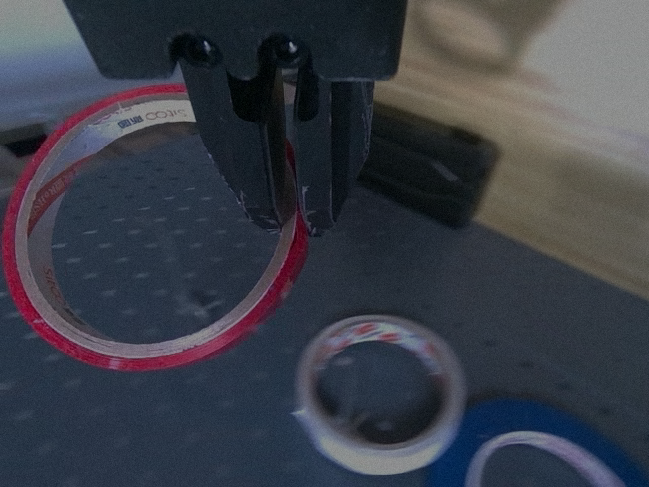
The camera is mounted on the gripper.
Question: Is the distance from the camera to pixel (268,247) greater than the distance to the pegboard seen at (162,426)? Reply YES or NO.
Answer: YES

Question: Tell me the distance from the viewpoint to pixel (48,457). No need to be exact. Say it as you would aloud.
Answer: Twenty centimetres

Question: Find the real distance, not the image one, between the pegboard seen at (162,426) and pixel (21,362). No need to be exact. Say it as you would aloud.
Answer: Ten centimetres

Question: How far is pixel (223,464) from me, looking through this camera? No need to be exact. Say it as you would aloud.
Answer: Twenty centimetres

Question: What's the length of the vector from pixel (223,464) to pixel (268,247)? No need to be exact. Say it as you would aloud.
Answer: Seventeen centimetres

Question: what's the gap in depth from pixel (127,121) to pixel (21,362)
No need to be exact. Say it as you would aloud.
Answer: Nine centimetres

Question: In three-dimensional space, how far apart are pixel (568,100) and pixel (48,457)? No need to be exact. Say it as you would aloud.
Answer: Forty-one centimetres

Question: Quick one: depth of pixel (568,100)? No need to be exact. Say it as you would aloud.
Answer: Thirty-one centimetres

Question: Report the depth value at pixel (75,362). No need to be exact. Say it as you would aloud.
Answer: Twenty-four centimetres

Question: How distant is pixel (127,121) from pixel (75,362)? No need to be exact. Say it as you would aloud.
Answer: Seventeen centimetres

